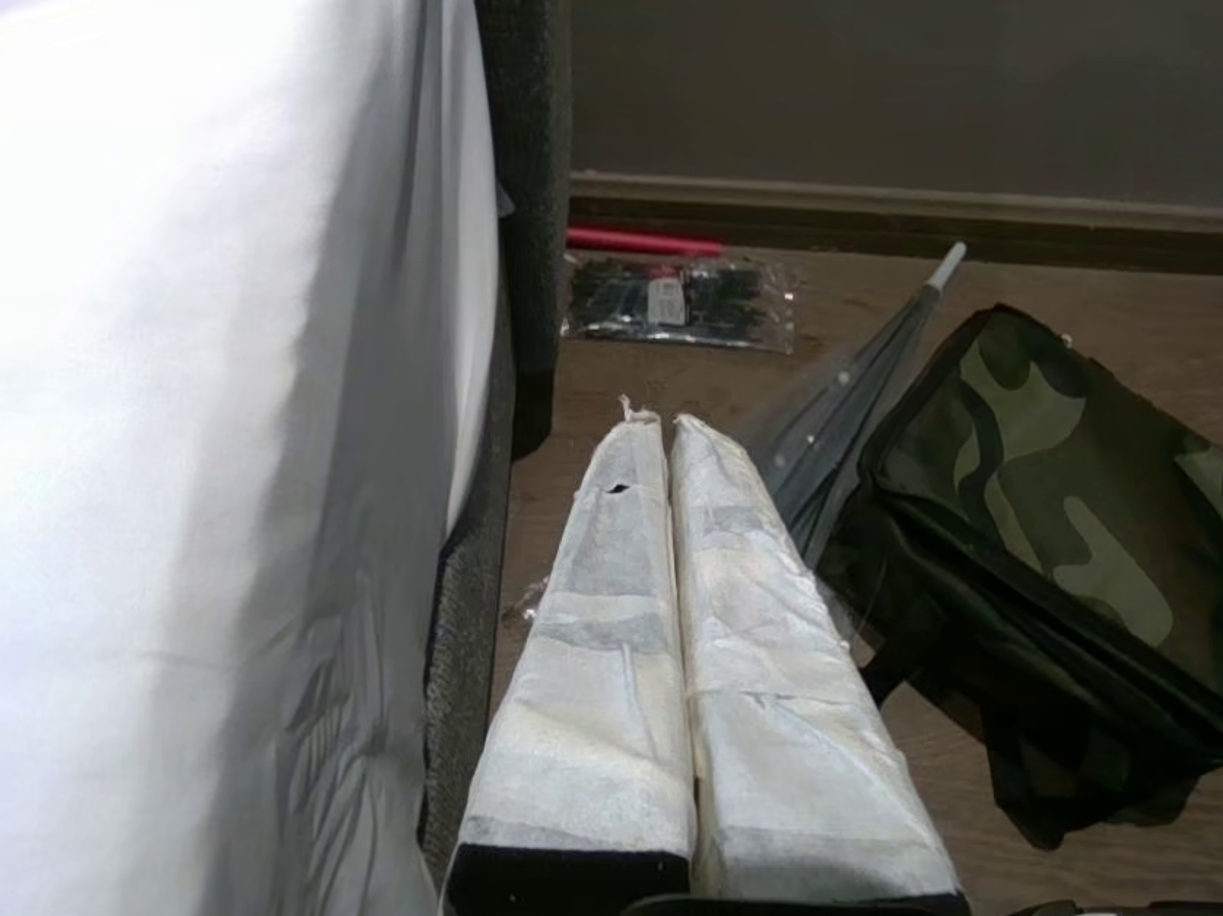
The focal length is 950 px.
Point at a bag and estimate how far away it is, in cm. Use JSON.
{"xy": [1115, 597], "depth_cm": 61.1}
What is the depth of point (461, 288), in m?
0.434
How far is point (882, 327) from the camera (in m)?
0.895
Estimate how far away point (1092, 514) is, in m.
0.639
